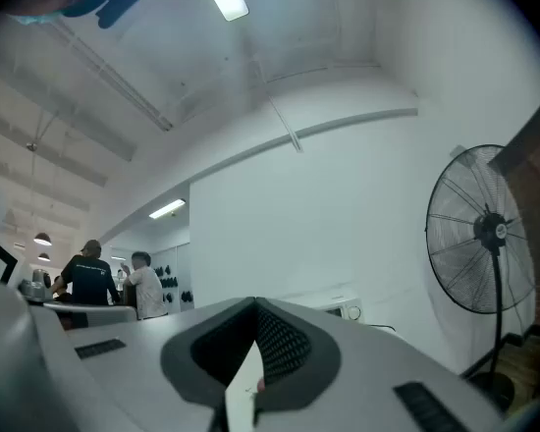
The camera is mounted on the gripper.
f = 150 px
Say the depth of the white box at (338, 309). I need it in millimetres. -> around 464 mm
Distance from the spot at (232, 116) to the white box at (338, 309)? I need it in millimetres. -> around 1794 mm
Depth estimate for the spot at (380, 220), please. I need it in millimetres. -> around 752 mm
